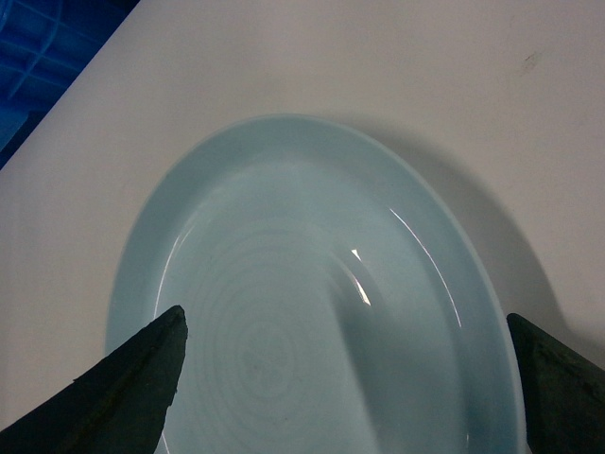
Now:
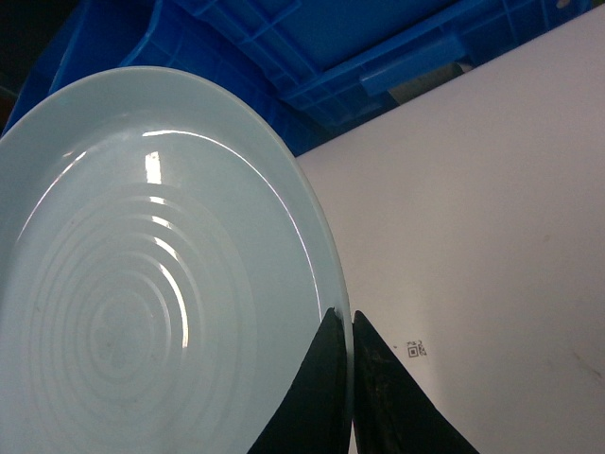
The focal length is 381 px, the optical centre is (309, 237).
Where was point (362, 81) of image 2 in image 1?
out of view
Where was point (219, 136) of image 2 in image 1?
moved
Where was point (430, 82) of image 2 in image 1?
out of view
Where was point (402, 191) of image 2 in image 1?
[238, 52]
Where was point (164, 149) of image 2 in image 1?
moved
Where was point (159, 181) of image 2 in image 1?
moved
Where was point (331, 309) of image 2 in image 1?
on the gripper
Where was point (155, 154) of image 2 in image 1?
moved
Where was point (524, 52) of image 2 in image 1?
out of view
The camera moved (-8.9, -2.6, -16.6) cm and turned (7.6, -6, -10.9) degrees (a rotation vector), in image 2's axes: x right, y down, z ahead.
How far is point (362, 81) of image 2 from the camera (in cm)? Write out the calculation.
Same point in image 1: out of view, so can't triangulate
Depth by eye ~ 40.3 cm
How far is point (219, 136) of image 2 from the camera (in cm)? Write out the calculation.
Same point in image 1: it moved, so can't triangulate
Depth by eye ~ 12.3 cm
